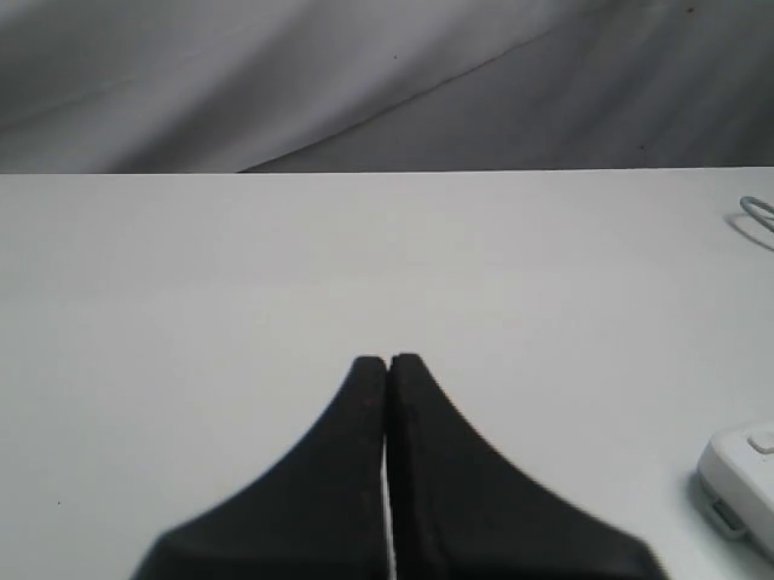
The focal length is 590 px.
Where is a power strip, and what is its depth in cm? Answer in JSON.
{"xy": [740, 474], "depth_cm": 29.9}
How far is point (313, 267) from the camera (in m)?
0.504
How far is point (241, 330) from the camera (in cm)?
42.9
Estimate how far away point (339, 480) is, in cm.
7.1
